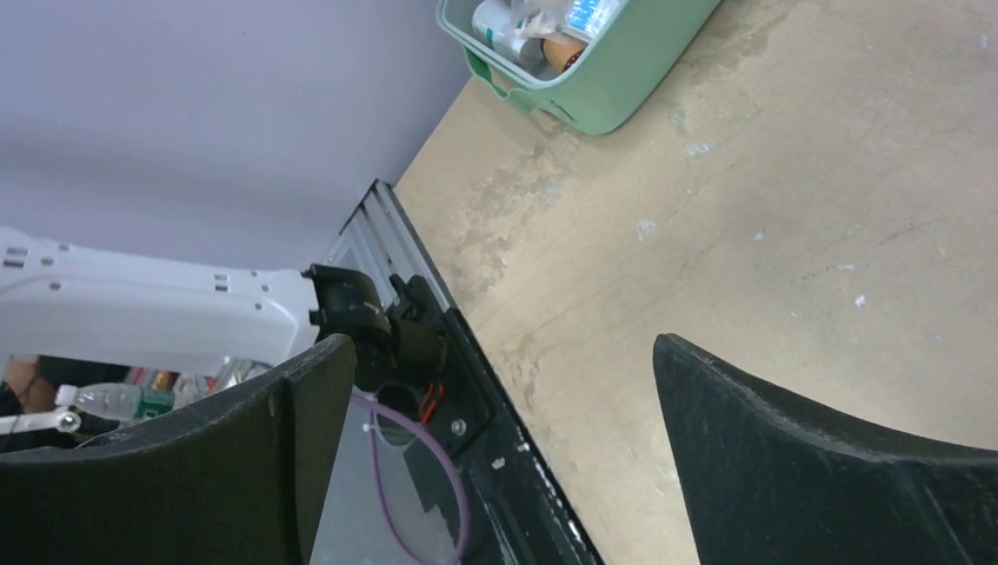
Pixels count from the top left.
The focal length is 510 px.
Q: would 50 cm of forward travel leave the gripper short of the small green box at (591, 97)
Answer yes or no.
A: No.
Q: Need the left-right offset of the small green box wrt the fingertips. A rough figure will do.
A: Right: 7 cm.
